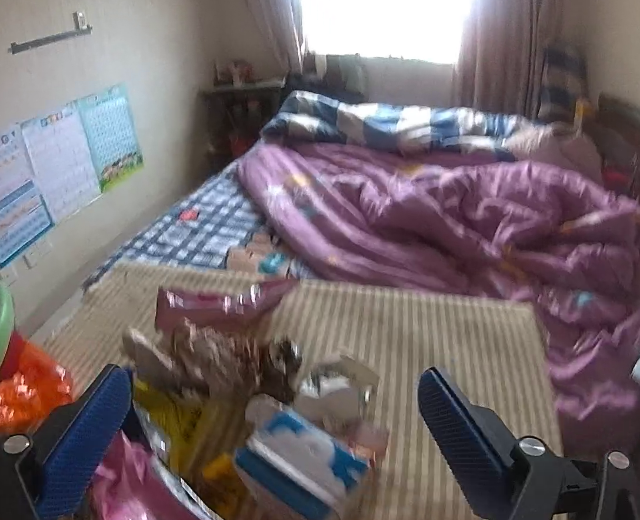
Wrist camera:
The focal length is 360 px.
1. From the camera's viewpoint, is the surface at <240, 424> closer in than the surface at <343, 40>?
Yep
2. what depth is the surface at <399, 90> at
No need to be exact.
2.6 m
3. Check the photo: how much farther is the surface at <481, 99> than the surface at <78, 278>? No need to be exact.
0.6 m
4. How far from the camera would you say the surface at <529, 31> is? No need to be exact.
1.9 m
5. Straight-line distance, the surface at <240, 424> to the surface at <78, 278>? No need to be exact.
1.9 m
